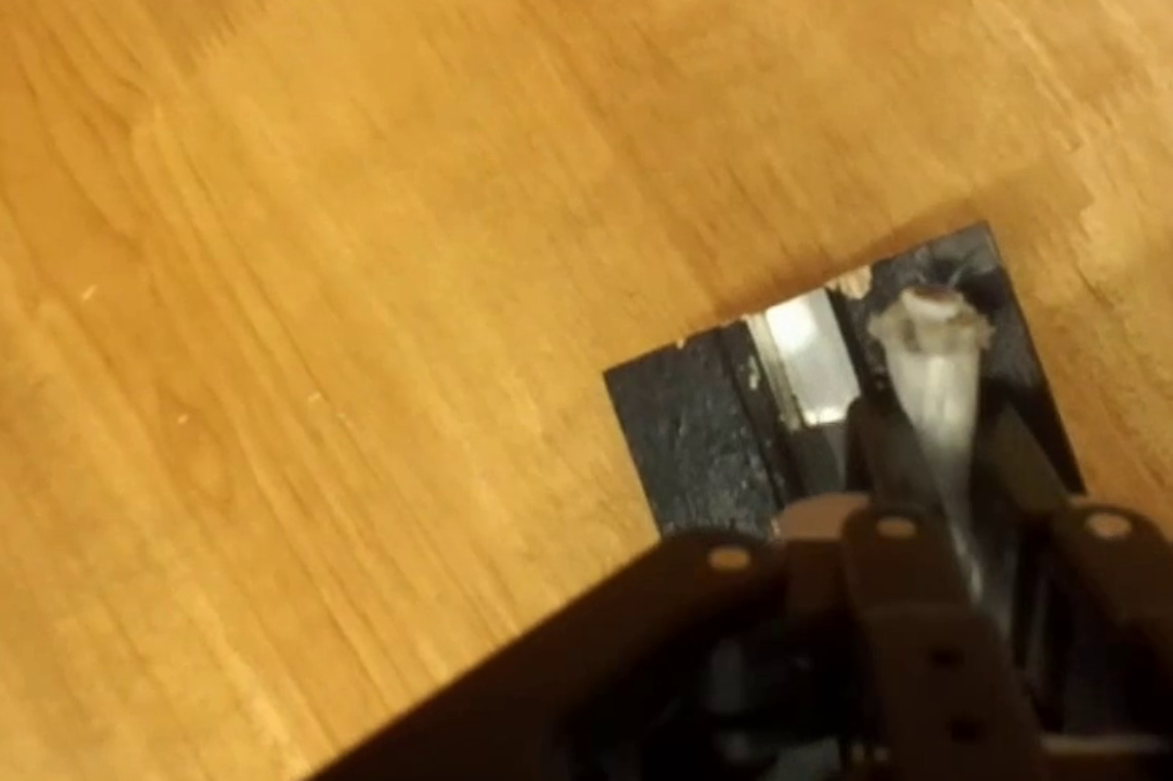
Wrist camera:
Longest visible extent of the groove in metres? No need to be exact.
0.02 m
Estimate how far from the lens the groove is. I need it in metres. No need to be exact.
0.19 m
